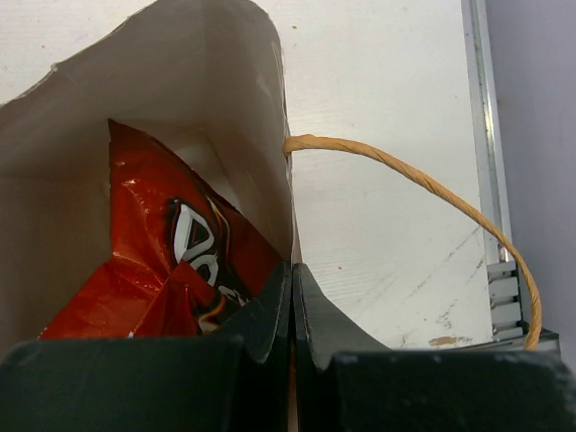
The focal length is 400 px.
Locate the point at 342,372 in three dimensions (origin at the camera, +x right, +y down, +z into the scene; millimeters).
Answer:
(5, 13, 33)

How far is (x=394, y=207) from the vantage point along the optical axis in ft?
1.337

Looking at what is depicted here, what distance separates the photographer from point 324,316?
9.3 cm

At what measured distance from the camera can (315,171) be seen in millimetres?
400

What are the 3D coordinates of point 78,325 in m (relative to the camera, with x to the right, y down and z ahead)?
(-0.072, 0.038, 0.136)

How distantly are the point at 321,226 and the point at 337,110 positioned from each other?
0.118 metres

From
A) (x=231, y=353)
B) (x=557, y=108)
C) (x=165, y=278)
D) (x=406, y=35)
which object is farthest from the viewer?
(x=406, y=35)

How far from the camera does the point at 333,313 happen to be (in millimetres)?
95

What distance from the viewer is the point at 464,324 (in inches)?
16.37

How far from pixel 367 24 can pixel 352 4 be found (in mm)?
24

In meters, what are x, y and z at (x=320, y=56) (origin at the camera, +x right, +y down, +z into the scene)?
(0.033, -0.159, 0.399)

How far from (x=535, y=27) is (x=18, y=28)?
0.494m

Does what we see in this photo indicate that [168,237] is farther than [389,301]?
No

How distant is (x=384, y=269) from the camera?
40.7 centimetres

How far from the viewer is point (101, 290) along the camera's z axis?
0.142m

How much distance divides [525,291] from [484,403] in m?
0.477

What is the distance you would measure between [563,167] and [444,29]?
18.3 cm

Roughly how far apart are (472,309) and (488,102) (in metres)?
0.225

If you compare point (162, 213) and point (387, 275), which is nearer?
point (162, 213)

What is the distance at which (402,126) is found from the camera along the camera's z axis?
1.337 ft

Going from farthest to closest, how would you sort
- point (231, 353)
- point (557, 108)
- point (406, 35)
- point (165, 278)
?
point (406, 35)
point (557, 108)
point (165, 278)
point (231, 353)

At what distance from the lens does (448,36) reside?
411 millimetres

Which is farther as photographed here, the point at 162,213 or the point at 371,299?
the point at 371,299
